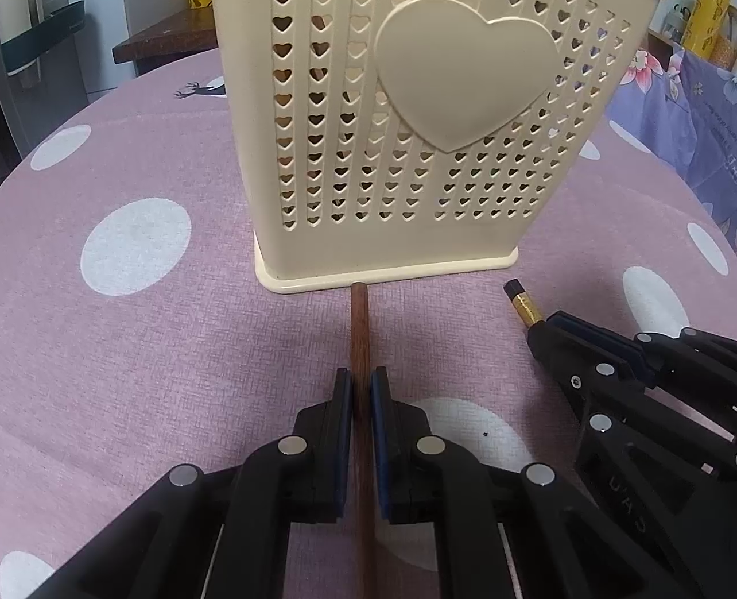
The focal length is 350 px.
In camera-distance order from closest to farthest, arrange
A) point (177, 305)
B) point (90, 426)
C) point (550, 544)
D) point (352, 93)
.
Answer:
point (550, 544) < point (352, 93) < point (90, 426) < point (177, 305)

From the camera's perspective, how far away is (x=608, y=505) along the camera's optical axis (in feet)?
0.210

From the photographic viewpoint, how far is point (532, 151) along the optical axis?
0.364 feet

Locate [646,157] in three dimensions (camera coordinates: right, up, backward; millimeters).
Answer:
(356, 176, -316)

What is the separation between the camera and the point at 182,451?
10.8 cm

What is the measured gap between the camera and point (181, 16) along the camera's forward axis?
0.493 m

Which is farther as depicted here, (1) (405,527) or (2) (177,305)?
(2) (177,305)

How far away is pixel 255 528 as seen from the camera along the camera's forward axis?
0.053 meters

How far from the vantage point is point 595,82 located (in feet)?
0.273

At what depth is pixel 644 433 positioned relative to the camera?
77 millimetres

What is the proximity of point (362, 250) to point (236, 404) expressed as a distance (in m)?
0.078

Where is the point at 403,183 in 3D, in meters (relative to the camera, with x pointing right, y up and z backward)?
(0.012, 0.039, -0.115)

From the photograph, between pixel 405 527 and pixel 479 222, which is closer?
pixel 405 527

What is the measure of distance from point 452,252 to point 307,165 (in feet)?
0.271

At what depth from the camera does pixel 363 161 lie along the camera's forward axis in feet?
0.339

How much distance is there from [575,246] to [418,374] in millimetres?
139

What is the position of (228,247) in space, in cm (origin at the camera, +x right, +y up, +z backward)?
(-6.8, 2.5, -16.1)

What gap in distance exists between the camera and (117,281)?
0.142m

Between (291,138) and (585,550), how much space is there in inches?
4.92

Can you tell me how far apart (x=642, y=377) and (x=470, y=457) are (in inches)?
3.32

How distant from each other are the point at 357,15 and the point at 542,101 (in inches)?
2.58

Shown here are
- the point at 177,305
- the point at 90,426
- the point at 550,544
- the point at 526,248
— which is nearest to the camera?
the point at 550,544

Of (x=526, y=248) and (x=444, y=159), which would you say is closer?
(x=444, y=159)
